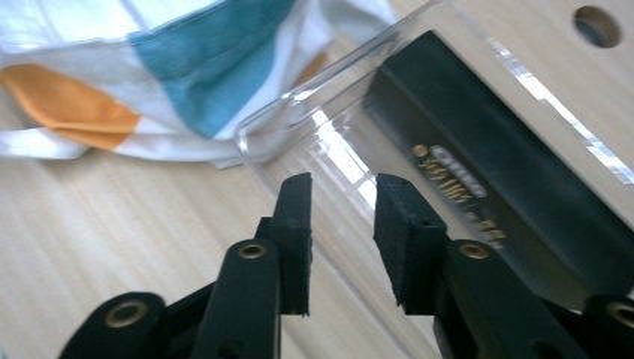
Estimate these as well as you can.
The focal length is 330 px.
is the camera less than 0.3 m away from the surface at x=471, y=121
yes

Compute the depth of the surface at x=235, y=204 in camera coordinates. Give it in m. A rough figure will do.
0.22 m

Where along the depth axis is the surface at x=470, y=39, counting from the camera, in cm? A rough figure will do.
29 cm

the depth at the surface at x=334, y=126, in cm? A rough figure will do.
25 cm

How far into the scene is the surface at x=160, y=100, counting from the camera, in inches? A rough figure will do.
6 in

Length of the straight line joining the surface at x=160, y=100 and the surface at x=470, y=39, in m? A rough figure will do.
0.26 m

